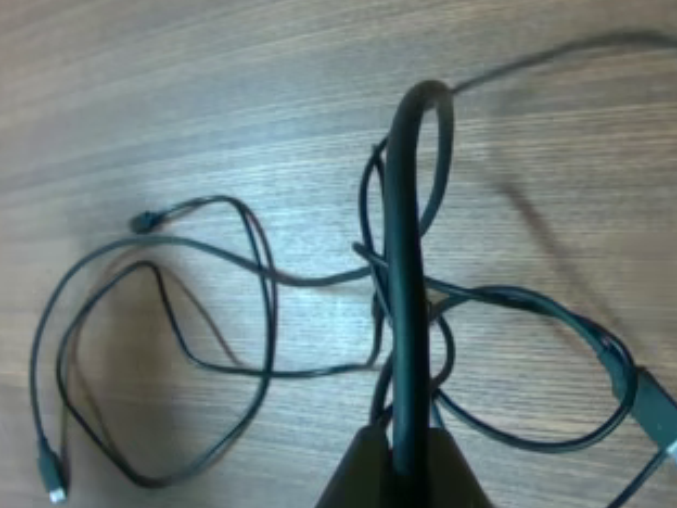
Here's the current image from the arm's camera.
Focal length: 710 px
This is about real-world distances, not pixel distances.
how far pixel (81, 68) from pixel (604, 185)
A rough figure will do. Tell me briefly.
The distance from pixel (81, 68) to pixel (604, 185) is 0.40 m.
Camera-to-pixel (267, 483) range? A rough figure will do. Tell me briefly.
Measured from the camera, pixel (267, 483) is 0.39 m away.
Identify whichever of pixel (176, 441) and pixel (480, 428) lies farther from the camera. Answer in a sentence.
Ranking pixel (176, 441) and pixel (480, 428) by depth, the farther comes out as pixel (176, 441).
Need depth of pixel (313, 118) from the camera. A rough figure will do. Tell me briefly.
Along the camera's viewing axis, pixel (313, 118) is 0.40 m out.
What's the camera's distance to pixel (81, 68)? A rough figure will do. Answer in a sentence.
In this image, the depth of pixel (81, 68) is roughly 0.53 m.
camera to pixel (604, 185) distance pls
A rough figure will do. Answer in a sentence.
From the viewpoint of this photo, pixel (604, 185) is 0.30 m away.
How far from the camera would you say pixel (202, 487) is? A rough figure will do. Tell me briefly.
The scene depth at pixel (202, 487) is 0.41 m.
